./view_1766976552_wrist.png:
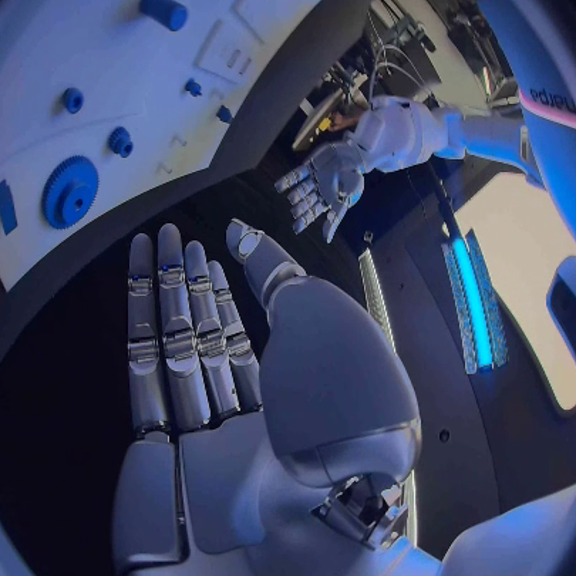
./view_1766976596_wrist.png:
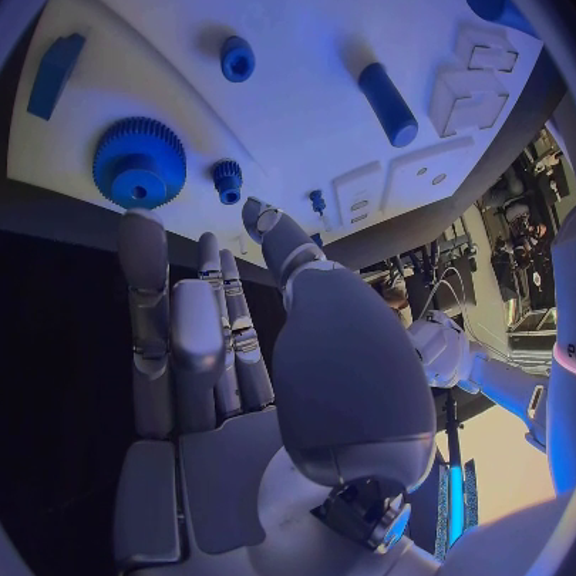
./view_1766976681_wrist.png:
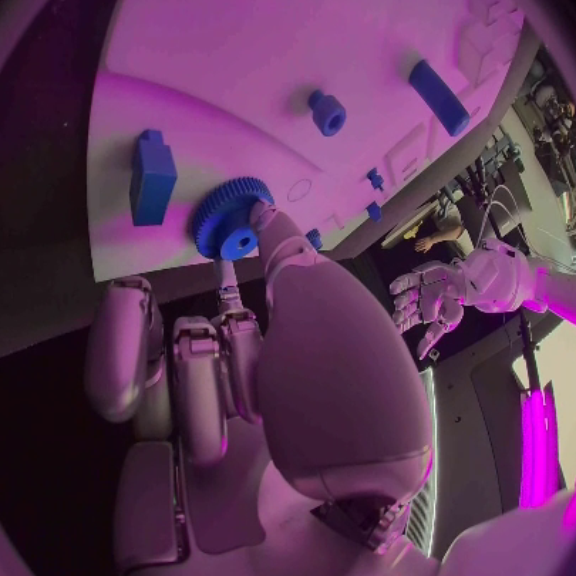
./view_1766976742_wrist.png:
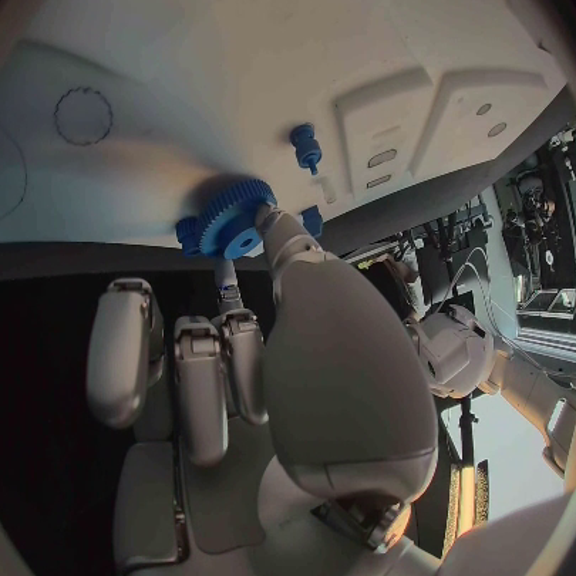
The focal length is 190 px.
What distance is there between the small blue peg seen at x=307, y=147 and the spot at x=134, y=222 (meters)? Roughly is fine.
0.1 m
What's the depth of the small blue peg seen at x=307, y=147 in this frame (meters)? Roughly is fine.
0.1 m
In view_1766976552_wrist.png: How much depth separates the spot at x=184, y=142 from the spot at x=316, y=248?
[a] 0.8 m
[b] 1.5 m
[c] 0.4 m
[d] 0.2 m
[b]
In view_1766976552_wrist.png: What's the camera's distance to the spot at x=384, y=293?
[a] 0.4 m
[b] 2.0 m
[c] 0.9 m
[b]
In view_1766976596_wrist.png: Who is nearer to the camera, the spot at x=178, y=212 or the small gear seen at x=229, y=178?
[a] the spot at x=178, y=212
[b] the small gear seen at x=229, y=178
[b]
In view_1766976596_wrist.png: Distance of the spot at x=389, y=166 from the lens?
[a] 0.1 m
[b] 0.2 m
[b]
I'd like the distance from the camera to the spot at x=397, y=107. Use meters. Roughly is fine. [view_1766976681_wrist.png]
0.1 m
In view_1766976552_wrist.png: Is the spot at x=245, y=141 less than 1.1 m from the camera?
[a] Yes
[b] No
[a]
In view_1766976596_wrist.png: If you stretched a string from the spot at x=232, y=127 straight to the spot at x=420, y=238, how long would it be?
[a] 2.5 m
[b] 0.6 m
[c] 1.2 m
[b]
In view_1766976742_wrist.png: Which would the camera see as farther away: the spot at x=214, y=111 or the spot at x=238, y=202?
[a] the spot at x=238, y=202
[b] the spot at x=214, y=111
[a]
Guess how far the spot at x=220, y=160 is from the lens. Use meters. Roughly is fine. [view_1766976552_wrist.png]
0.4 m
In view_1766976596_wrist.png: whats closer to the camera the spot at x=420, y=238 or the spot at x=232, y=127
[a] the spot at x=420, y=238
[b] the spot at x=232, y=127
[b]
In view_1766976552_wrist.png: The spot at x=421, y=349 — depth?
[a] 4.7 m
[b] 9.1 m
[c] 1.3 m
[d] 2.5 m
[c]
